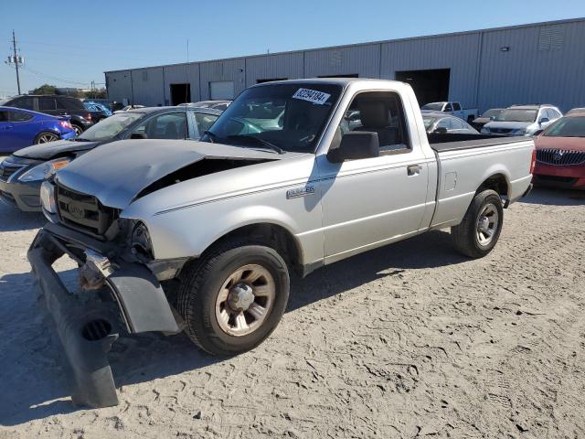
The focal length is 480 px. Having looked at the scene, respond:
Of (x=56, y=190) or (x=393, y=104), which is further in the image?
(x=393, y=104)

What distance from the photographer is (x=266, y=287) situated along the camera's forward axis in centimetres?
357

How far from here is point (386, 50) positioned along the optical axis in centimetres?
3198

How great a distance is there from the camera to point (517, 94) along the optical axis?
26.5 metres

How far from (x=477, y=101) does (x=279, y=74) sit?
16154 mm

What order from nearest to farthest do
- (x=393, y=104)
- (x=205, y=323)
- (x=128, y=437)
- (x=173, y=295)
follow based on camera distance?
(x=128, y=437) → (x=205, y=323) → (x=173, y=295) → (x=393, y=104)

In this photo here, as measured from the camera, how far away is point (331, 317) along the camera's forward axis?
4.16 m

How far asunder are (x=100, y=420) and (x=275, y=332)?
1.49m

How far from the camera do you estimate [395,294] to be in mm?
4695

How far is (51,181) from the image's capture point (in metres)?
4.11

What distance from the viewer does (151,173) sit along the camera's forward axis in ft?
10.4

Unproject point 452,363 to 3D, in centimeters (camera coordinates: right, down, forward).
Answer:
(115, 103, 346)

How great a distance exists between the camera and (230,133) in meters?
4.58

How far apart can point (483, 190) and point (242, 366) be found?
12.2 ft

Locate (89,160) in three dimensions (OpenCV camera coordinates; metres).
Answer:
(-1.60, -0.46, 3.80)

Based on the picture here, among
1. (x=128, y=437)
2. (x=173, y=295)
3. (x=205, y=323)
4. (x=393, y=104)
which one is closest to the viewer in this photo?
(x=128, y=437)

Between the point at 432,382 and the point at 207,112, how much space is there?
6144 mm

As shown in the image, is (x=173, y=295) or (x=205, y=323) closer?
(x=205, y=323)

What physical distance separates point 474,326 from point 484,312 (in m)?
0.35

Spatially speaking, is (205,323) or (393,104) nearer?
(205,323)

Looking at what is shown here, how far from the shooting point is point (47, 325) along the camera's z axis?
3.45 m

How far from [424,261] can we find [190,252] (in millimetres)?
3400

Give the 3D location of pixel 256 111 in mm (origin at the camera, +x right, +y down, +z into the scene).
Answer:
(-342, -1027, 4590)
